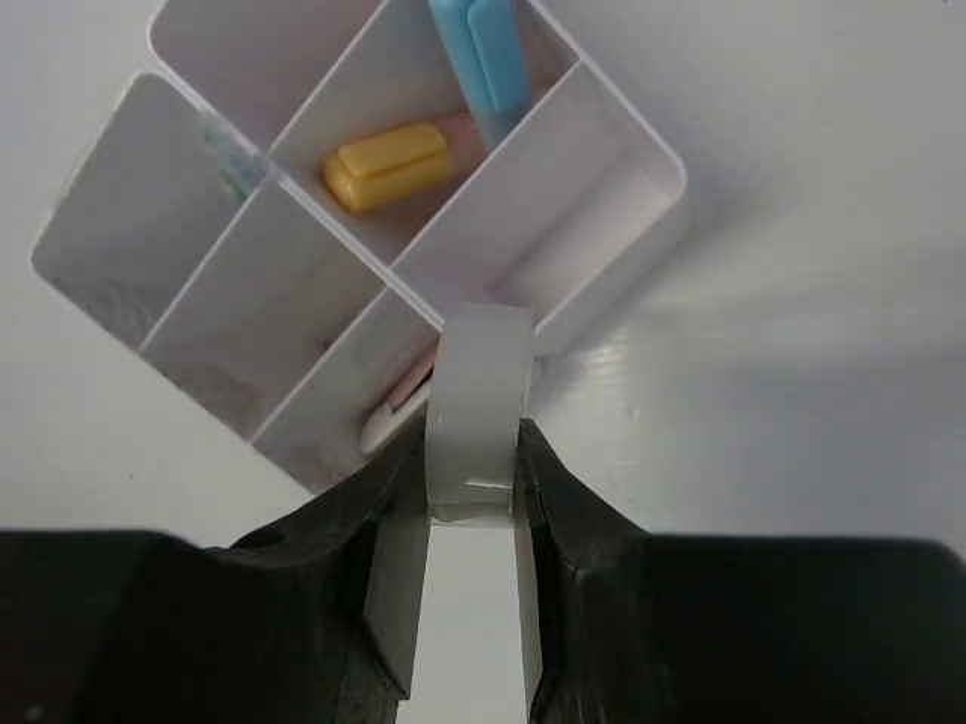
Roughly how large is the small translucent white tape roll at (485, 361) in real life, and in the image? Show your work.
True span ≈ 4.9 cm
Edges: (460, 520), (492, 307)
Span in pixels = √((492 - 460)² + (520 - 307)²) = 215 px
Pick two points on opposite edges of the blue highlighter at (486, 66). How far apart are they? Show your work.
True span ≈ 2.2 cm
Edges: (458, 76), (523, 53)
Span in pixels = √((523 - 458)² + (76 - 53)²) = 69 px
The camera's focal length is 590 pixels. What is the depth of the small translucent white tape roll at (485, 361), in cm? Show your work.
Depth = focal length · true span / span in pixels = 590 · 4.9 / 215 = 13.4 cm
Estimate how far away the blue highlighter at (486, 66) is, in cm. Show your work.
Depth = focal length · true span / span in pixels = 590 · 2.2 / 69 = 18.8 cm
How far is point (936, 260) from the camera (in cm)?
22.1
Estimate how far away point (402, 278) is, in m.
0.206
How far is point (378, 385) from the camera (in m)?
0.272
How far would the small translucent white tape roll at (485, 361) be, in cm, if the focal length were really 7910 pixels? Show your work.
Depth = focal length · true span / span in pixels = 7910 · 4.9 / 215 = 180.3 cm
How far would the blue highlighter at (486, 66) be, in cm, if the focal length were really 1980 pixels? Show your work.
Depth = focal length · true span / span in pixels = 1980 · 2.2 / 69 = 63.1 cm
